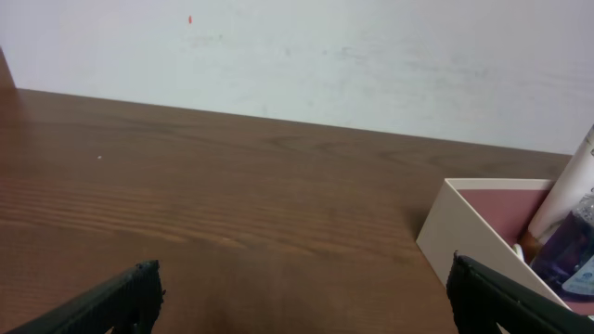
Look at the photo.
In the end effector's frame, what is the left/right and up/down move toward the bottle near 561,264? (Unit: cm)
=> right 25.7, down 14.1
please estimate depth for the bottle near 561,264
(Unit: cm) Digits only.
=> 29.2
